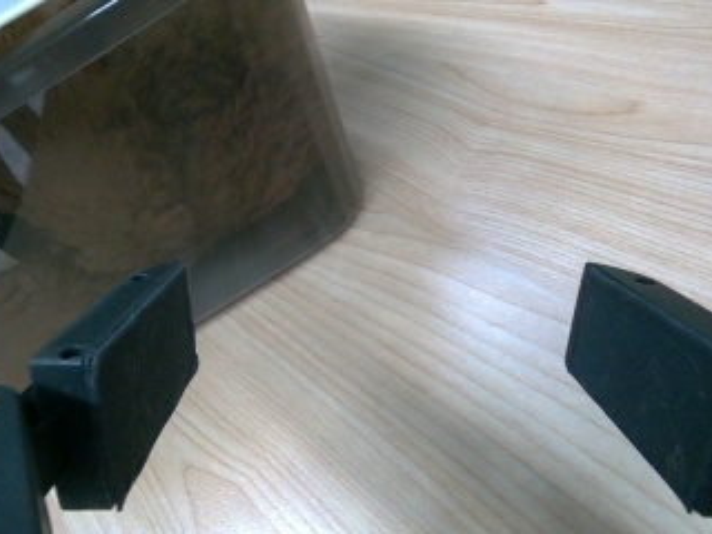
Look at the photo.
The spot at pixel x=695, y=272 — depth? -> 0.162 meters.
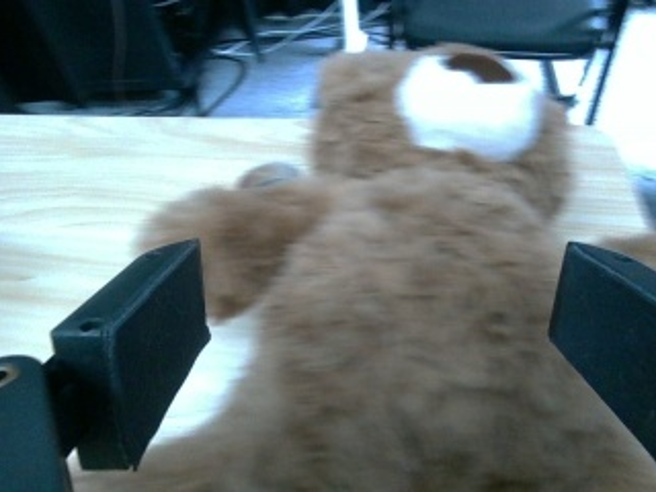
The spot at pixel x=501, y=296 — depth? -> 0.123 meters.
